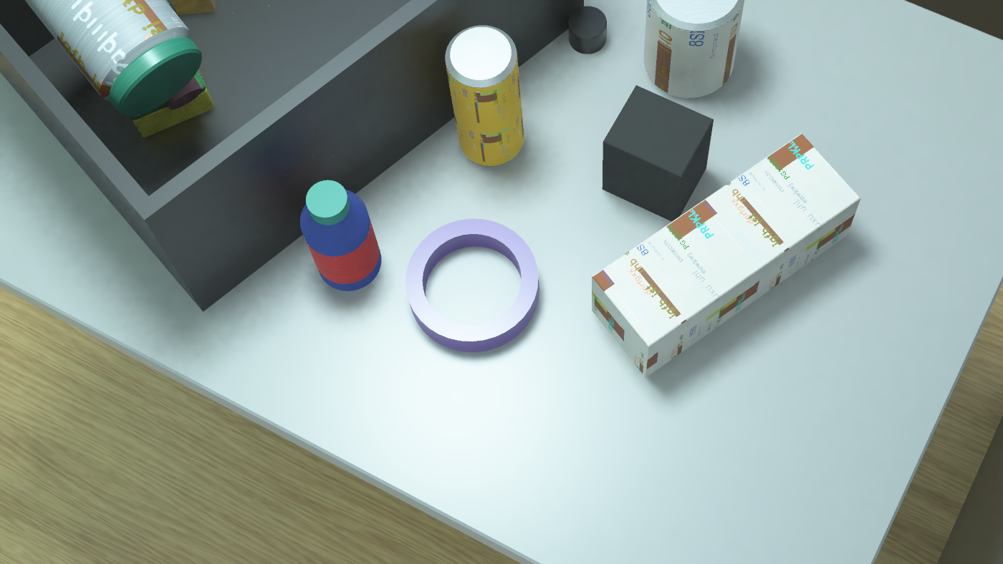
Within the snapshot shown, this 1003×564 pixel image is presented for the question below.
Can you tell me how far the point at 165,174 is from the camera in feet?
4.064

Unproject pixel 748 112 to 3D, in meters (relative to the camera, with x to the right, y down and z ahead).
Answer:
(0.200, -0.137, 1.235)

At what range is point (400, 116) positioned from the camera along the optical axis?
3.878ft

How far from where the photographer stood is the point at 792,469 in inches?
44.04

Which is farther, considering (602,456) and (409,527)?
(409,527)

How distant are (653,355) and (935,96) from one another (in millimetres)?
336

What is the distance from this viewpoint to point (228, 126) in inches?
49.34

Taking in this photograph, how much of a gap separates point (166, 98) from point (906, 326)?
591mm

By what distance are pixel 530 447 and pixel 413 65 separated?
29.9 centimetres

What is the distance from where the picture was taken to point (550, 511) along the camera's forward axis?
1.116 metres

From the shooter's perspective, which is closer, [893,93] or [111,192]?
[111,192]

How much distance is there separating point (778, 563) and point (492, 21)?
0.460 meters

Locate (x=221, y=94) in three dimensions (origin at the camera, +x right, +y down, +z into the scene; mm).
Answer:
(-233, -156, 1265)

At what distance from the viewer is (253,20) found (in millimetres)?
1292

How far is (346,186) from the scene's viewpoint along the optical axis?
1206mm

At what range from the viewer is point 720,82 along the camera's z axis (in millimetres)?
1231

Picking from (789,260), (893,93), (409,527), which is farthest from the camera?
(409,527)
